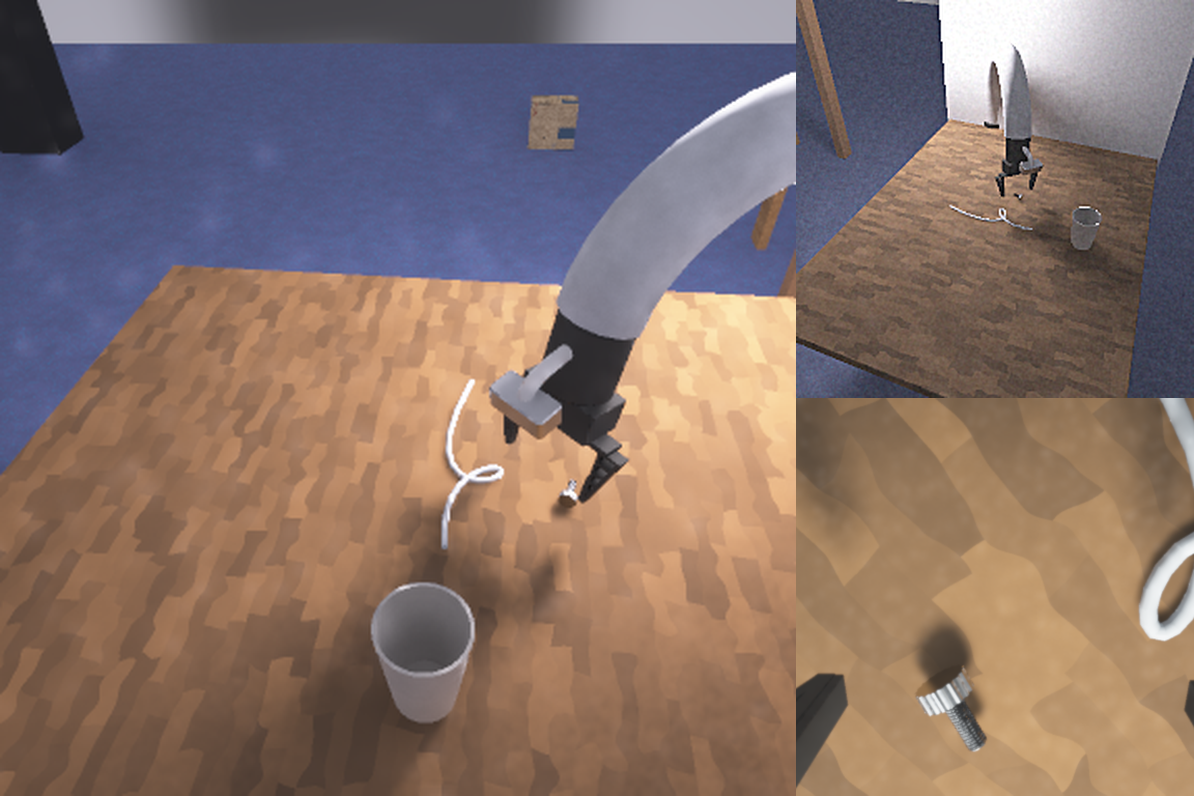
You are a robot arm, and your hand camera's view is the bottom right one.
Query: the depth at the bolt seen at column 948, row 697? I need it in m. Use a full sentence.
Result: Along the camera's viewing axis, the bolt seen at column 948, row 697 is 0.145 metres out.
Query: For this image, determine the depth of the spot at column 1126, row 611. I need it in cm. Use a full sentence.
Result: From the lens, the spot at column 1126, row 611 is about 15.8 centimetres away.
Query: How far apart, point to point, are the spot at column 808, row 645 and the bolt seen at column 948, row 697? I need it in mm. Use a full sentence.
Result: The distance of the spot at column 808, row 645 from the bolt seen at column 948, row 697 is about 56 millimetres.
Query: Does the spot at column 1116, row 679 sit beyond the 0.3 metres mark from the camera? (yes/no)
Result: no
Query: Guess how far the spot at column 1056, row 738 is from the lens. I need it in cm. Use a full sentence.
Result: From where the picture was taken, the spot at column 1056, row 738 is about 16.9 centimetres away.
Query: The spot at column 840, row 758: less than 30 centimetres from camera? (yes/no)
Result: yes
